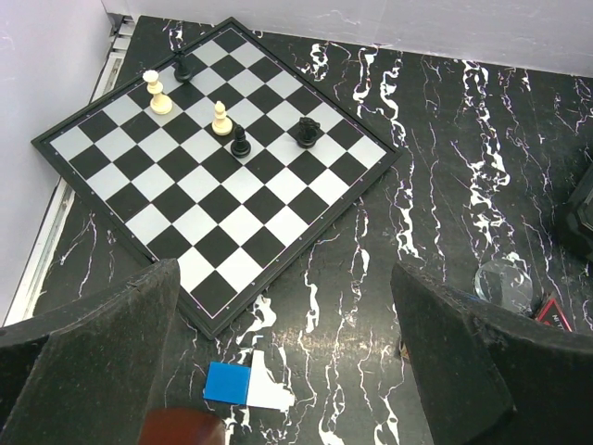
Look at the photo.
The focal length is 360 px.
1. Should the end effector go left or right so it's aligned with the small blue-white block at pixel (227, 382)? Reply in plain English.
To grasp the small blue-white block at pixel (227, 382), the jaws have to slide left.
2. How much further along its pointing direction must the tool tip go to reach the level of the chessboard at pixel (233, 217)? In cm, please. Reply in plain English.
The approach depth from the fingertips to the chessboard at pixel (233, 217) is about 18.4 cm.
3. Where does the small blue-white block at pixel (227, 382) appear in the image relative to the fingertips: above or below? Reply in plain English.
In the image, the small blue-white block at pixel (227, 382) is below the fingertips.
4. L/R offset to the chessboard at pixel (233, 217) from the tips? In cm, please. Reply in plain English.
Compared with the fingertips, the chessboard at pixel (233, 217) sits off to the side by 6.0 cm left.
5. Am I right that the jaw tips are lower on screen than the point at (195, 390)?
No.
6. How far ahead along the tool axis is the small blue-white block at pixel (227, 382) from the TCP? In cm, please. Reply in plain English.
To be level with the small blue-white block at pixel (227, 382), the gripper must still advance 1.9 cm.
